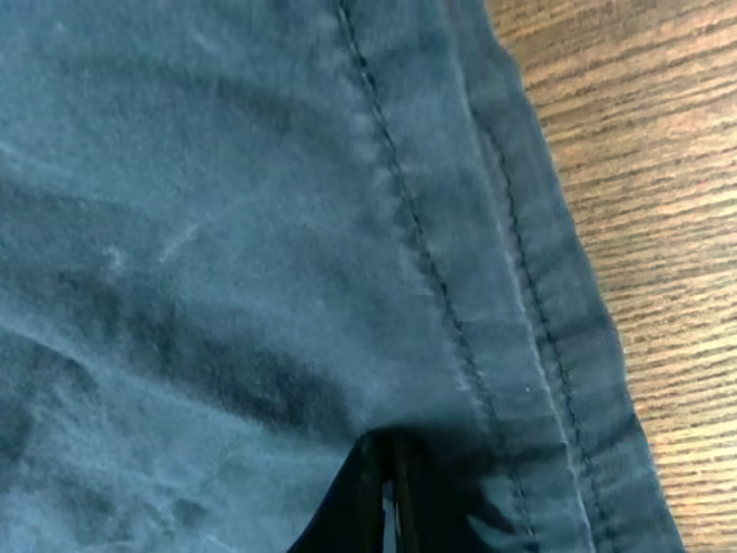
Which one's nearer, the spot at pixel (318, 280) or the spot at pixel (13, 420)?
the spot at pixel (318, 280)
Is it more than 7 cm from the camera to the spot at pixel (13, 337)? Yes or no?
yes
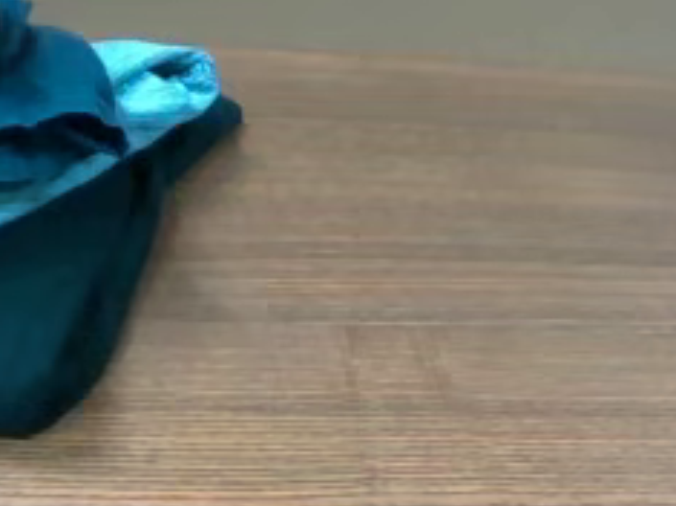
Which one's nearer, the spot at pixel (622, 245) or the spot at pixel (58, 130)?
the spot at pixel (58, 130)
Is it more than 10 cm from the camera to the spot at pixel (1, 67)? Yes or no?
yes
